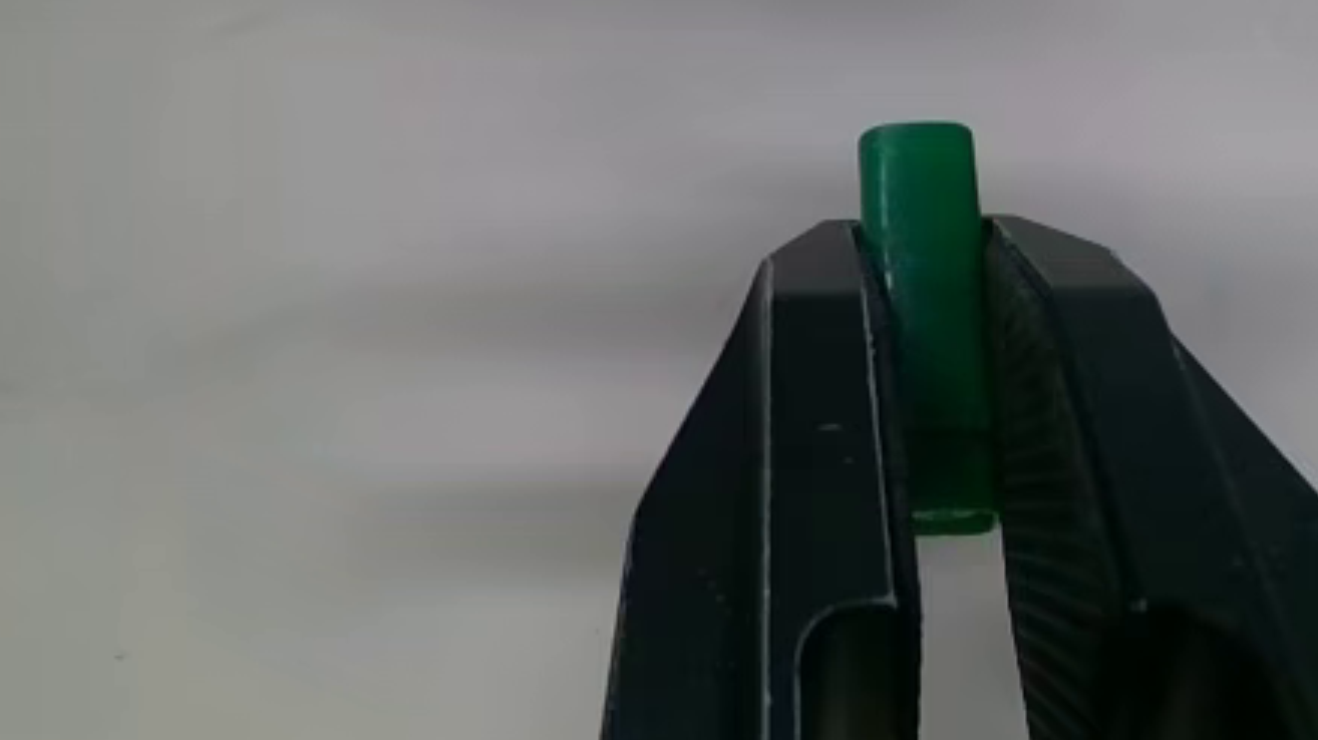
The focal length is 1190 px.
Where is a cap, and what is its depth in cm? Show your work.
Pixel: (928, 311)
Edge pixels: (909, 124), (965, 532)
Span in the image = √((965 - 909)² + (532 - 124)²) = 412 px
True span ≈ 3.4 cm
Depth = focal length · true span / span in the image = 1190 · 3.4 / 412 = 9.8 cm
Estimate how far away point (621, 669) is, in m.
0.060
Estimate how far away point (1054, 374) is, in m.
0.071
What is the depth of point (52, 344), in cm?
16.7
